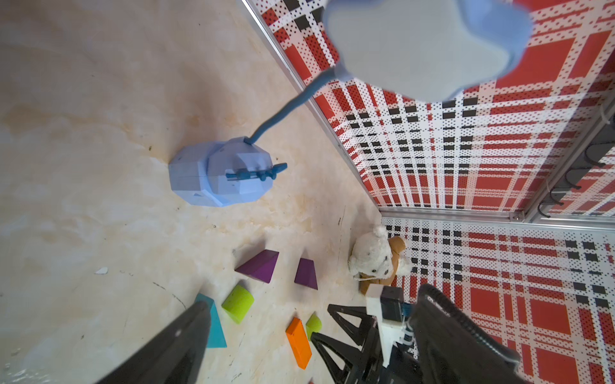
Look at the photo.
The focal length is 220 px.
Question: Taking error as where the robot ended minus where it should be, in image x increasing rightward: if it should be at the plush bear but ended at the lime-green block @ (238, 303), is the error negative or positive?
Answer: negative

Question: Viewed from the camera, which direction does the lime-green block @ (238, 303) move if it trades places with the plush bear: right or left?
Answer: right

Question: Which direction should the plush bear be pushed, toward the camera or away from the camera, so it ends up the same distance from the lens as the teal triangle?
Answer: toward the camera

Question: Imagine walking toward the camera from a point far beyond both objects along its line of sight. Which would you reach second, the plush bear or the orange bar?
Answer: the orange bar

